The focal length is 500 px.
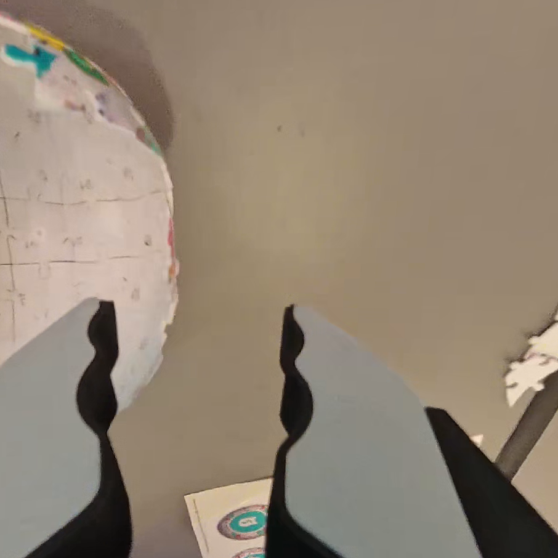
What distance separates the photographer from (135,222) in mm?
144

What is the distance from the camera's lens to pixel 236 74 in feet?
0.695

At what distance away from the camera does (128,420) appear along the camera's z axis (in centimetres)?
27.7

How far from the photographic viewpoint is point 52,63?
11.6cm

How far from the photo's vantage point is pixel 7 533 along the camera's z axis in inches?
2.30

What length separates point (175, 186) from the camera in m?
0.224

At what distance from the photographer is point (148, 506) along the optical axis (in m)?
0.316

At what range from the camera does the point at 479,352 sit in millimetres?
319

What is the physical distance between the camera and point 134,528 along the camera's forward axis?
1.063ft
